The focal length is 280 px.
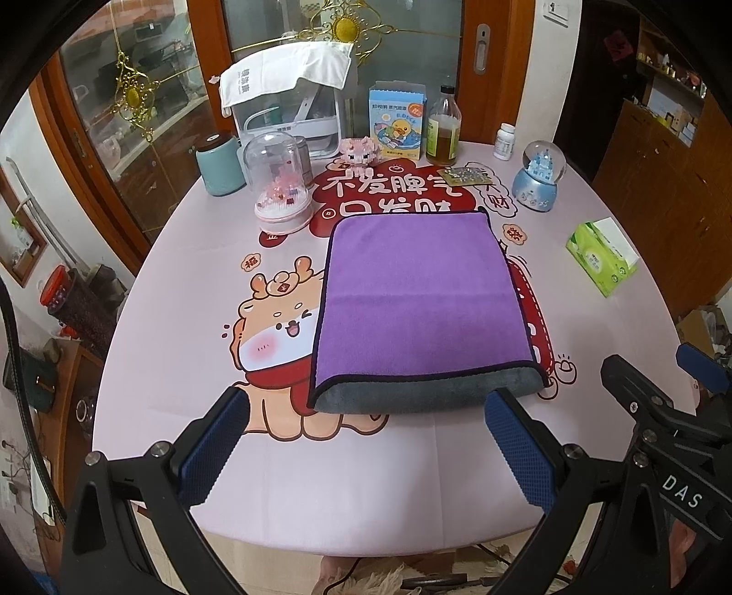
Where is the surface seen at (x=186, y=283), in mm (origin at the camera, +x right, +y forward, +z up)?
(-314, 425, 48)

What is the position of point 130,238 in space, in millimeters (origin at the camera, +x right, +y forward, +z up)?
(-1100, 953, 339)

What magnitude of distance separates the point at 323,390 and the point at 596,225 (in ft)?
1.833

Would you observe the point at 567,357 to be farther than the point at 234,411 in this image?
Yes

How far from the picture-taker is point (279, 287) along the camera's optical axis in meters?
0.409

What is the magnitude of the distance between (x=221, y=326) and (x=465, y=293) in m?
0.359

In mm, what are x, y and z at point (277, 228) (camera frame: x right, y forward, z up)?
(-149, 457, 142)

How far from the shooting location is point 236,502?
0.248 metres

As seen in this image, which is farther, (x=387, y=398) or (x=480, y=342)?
(x=480, y=342)

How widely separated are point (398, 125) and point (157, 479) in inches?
27.12

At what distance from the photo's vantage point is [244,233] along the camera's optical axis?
0.482 meters

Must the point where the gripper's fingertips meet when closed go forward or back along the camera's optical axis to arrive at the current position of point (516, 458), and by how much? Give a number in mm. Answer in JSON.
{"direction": "back", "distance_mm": 52}

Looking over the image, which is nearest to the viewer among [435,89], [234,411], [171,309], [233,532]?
[234,411]

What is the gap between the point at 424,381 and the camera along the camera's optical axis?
1.012ft

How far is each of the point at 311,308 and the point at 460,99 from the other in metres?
0.711

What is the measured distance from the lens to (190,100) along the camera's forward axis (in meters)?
1.338

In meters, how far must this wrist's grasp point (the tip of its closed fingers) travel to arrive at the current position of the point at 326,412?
0.192

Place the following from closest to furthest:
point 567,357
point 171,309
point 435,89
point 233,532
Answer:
1. point 233,532
2. point 567,357
3. point 171,309
4. point 435,89

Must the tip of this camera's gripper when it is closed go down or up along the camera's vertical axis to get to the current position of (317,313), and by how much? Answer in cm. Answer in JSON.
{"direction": "up", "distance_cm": 3.1}

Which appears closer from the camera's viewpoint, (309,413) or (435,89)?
(309,413)

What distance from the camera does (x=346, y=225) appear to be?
0.468 metres

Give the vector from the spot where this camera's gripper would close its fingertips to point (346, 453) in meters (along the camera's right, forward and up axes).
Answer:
(-0.019, 0.154, -0.125)

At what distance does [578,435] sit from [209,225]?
2.425 feet

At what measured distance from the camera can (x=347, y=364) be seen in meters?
0.338

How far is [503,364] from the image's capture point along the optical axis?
312 mm

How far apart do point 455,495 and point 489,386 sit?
0.133 m

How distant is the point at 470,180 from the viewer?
1.801 feet
